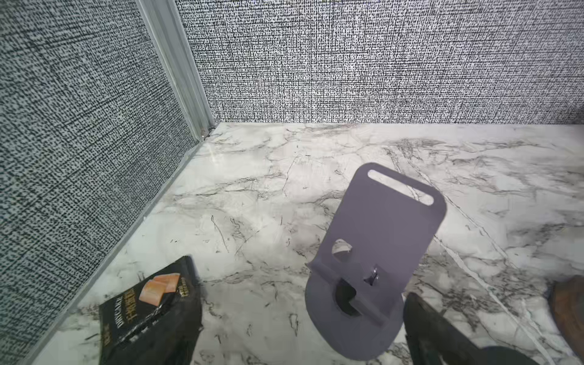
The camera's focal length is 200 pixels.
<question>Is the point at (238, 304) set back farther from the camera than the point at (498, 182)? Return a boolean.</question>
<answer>False</answer>
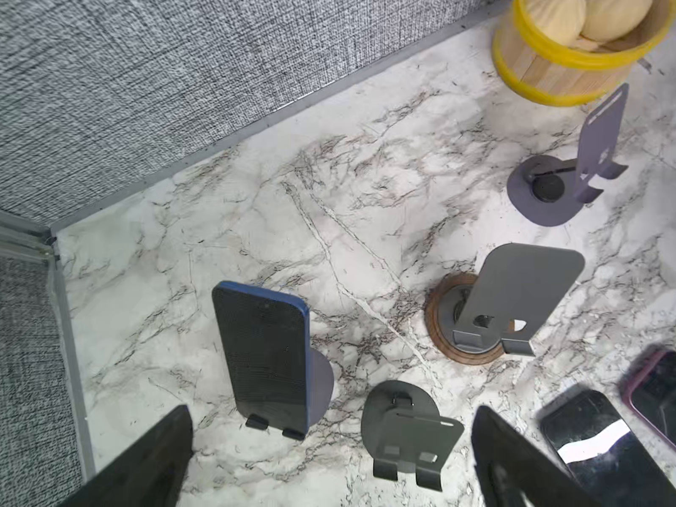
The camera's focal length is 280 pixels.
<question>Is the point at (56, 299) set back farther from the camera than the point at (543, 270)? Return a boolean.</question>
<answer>True</answer>
